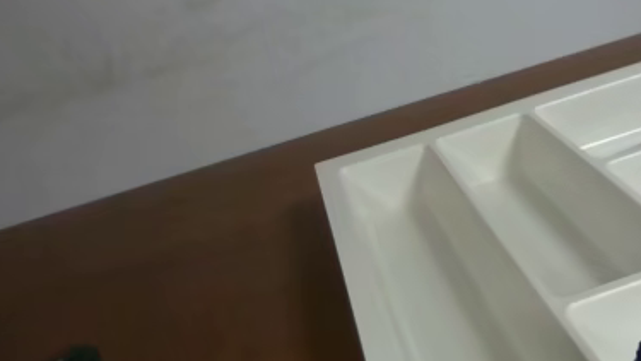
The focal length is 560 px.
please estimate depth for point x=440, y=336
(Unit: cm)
32.5 cm
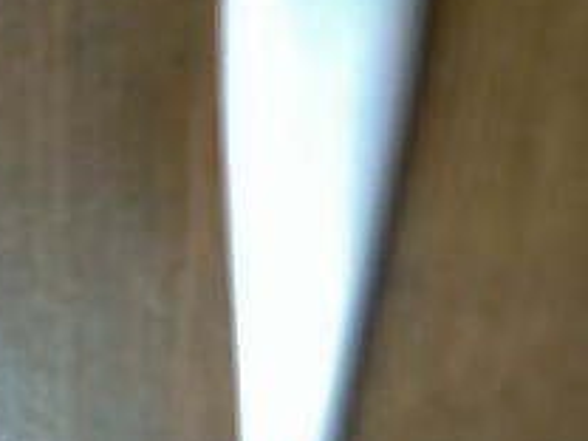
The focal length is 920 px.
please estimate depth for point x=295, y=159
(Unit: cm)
11.7 cm
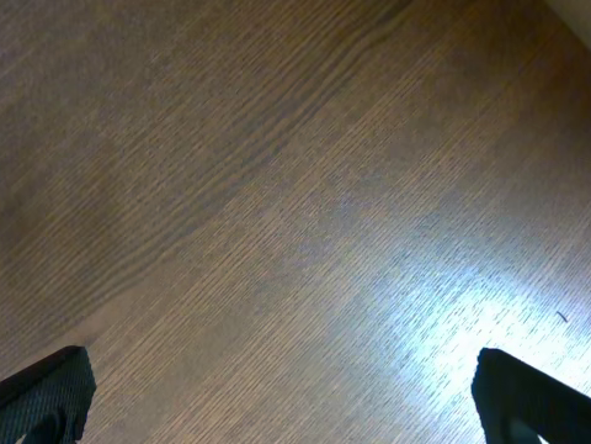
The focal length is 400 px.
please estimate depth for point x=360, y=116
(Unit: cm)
26.4 cm
